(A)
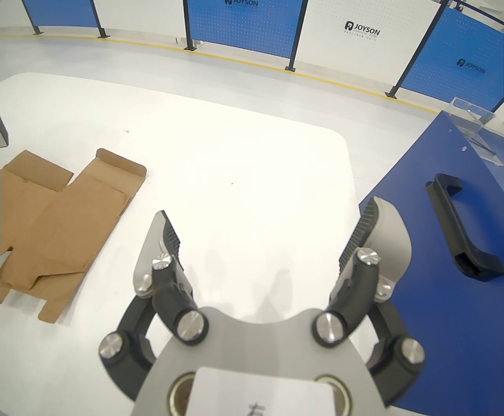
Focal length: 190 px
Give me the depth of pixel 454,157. 0.25 m.
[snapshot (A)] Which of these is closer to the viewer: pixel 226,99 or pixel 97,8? Pixel 226,99.
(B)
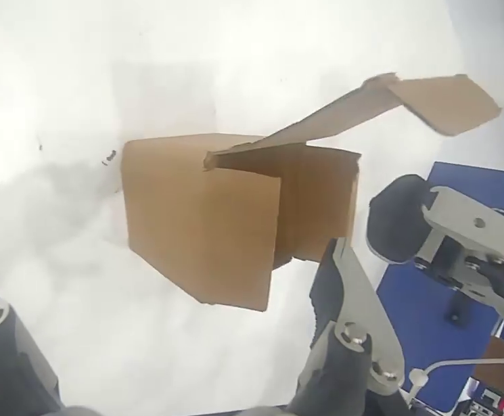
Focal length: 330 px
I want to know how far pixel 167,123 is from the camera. 0.22 m.
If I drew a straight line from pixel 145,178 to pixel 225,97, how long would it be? 0.11 m.
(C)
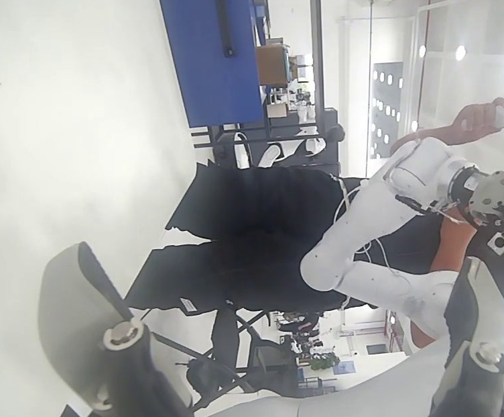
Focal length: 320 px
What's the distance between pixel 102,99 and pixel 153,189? 0.14 m.
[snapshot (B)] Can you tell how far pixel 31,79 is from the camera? 0.15 m.
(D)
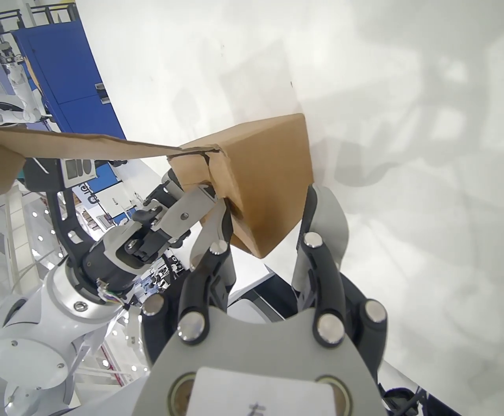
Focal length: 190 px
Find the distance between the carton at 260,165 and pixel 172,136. 0.25 m.
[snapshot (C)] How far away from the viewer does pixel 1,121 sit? 0.26 m.
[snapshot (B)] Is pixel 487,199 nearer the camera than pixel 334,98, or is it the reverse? Pixel 334,98.
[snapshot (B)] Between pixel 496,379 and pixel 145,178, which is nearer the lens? Pixel 145,178.
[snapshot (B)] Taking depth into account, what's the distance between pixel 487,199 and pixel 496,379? 0.29 m.
